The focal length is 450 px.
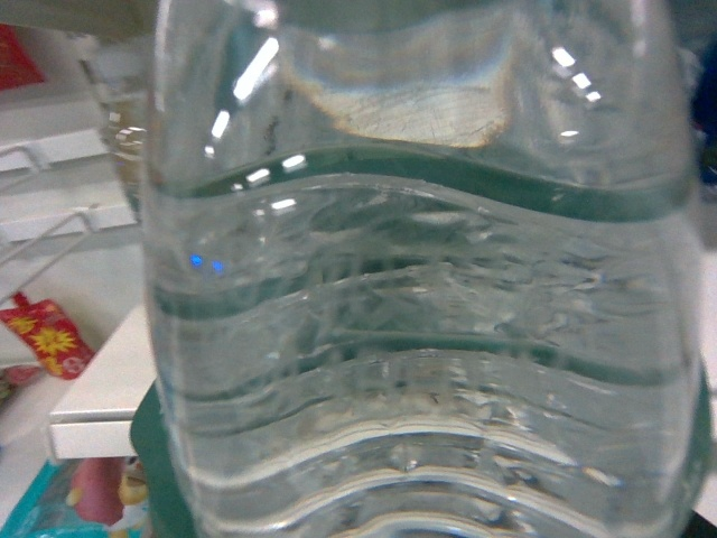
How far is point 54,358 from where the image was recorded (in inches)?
27.82

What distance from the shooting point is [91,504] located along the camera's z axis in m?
0.49

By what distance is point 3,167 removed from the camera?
0.60 m

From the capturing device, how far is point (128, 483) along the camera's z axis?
50.5 cm

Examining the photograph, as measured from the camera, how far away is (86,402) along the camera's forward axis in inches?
14.22

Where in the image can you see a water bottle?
[426,313]

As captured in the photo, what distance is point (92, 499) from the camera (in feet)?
1.62
